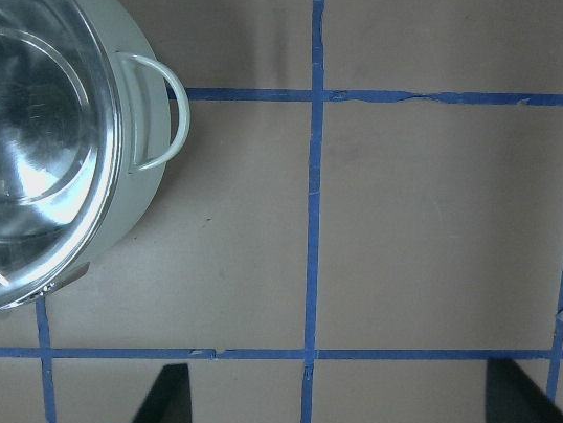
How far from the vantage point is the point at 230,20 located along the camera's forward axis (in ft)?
1.297

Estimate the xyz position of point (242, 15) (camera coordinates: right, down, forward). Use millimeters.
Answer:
(-32, -160, 394)

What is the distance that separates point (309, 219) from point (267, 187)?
0.047 m

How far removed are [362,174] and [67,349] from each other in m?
0.315

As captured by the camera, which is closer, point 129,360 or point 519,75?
point 519,75

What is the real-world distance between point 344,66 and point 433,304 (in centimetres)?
23.0

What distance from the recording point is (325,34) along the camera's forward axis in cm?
39.7

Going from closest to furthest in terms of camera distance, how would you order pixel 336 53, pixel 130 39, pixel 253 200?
pixel 130 39
pixel 336 53
pixel 253 200

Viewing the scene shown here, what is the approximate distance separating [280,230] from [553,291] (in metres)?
0.260

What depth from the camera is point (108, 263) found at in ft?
1.453

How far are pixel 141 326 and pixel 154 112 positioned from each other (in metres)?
0.213

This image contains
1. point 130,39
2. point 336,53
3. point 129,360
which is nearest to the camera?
point 130,39

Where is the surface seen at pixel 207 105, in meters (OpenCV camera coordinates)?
(-0.062, -0.090, 0.411)

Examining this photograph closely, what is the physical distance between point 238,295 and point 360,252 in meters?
0.118

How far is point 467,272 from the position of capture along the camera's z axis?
0.443 m

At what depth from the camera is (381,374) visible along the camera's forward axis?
46.6 cm

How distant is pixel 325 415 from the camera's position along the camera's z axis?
47.6 cm

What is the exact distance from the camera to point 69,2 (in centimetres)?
27.9

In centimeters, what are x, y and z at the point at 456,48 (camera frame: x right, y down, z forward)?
(14.7, -13.6, 39.9)

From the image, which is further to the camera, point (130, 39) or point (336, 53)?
point (336, 53)

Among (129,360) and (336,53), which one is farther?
(129,360)

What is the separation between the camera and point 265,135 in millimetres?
416

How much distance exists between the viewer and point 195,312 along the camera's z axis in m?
0.453
